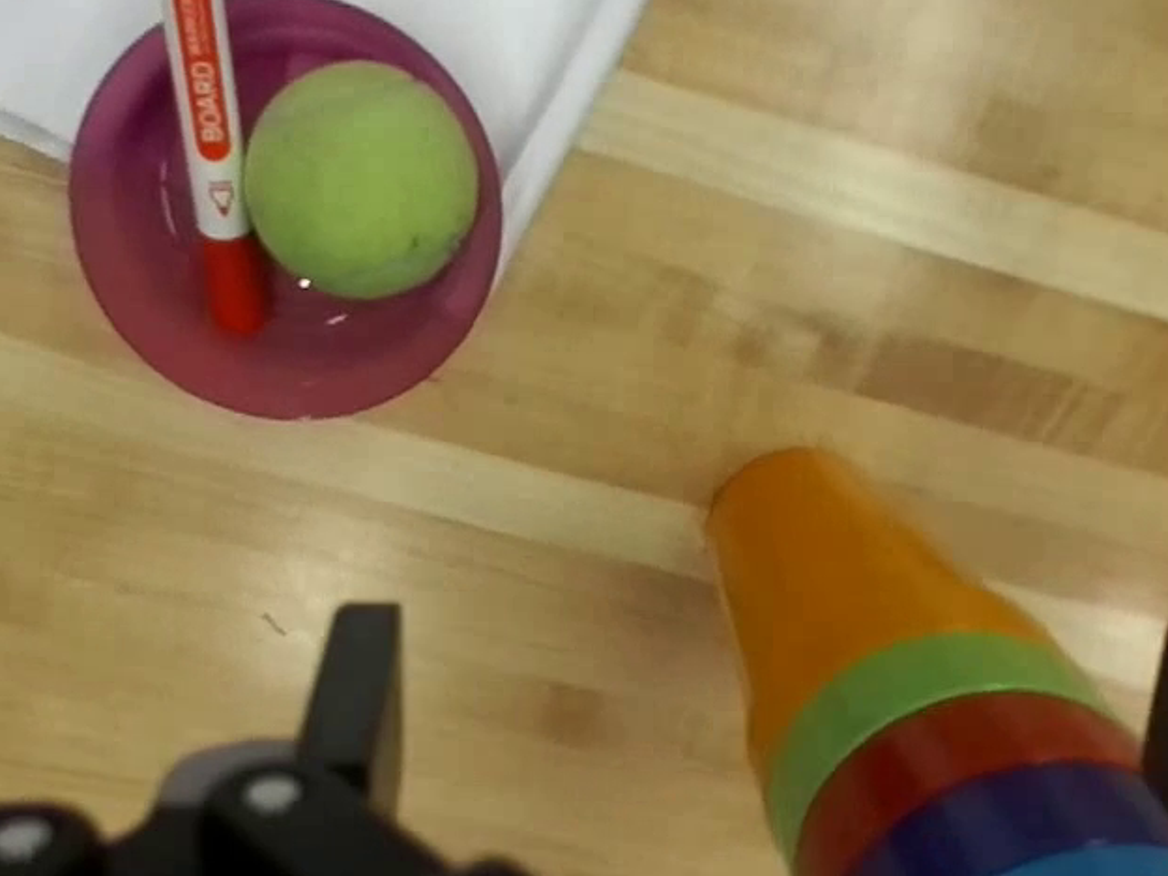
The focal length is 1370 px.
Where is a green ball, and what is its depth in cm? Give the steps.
Position in the image: (362, 182)
Endpoints: (362, 62), (362, 298)
Apparent span = 298 − 62 = 236 px
True span ≈ 6.2 cm
Distance = focal length × true span / apparent span = 1370 × 6.2 / 236 = 36.0 cm
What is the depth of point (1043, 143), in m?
0.431
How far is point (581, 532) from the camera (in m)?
0.467
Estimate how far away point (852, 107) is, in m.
0.423
